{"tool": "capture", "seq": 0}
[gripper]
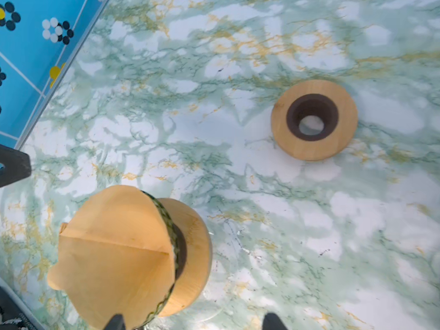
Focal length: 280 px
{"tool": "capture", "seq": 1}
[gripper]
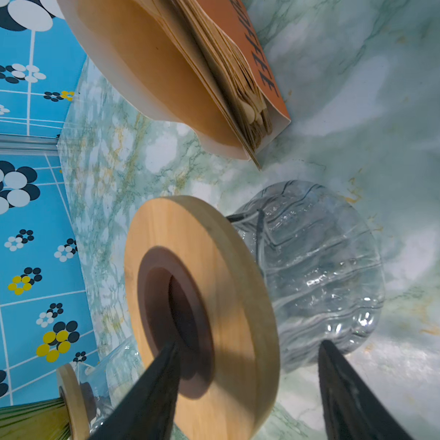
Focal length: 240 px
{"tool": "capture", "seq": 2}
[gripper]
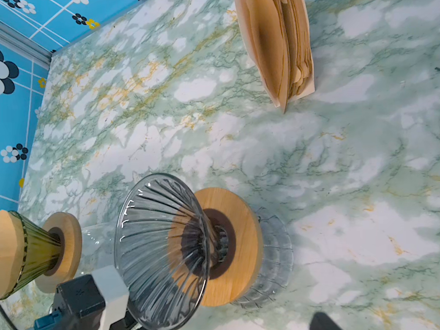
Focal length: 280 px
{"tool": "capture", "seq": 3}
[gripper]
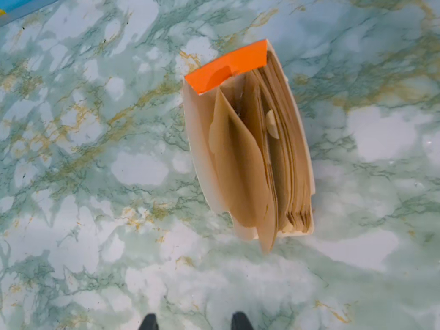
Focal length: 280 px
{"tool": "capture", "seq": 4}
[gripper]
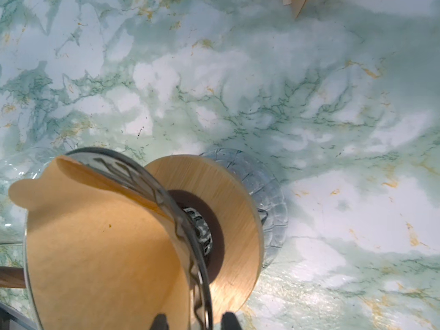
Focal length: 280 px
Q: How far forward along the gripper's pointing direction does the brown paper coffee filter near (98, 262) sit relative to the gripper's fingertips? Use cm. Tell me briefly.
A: Around 5.4 cm to go.
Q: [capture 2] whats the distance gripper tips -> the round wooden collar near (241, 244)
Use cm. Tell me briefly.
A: Approximately 15.5 cm.
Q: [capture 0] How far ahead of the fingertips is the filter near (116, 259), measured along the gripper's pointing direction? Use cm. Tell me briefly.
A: About 12.4 cm, forward only.
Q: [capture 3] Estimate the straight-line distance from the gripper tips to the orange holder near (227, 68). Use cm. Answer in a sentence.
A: I estimate 13.1 cm.
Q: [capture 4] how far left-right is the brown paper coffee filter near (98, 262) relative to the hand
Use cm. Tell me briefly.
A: Something like 5.0 cm to the left.
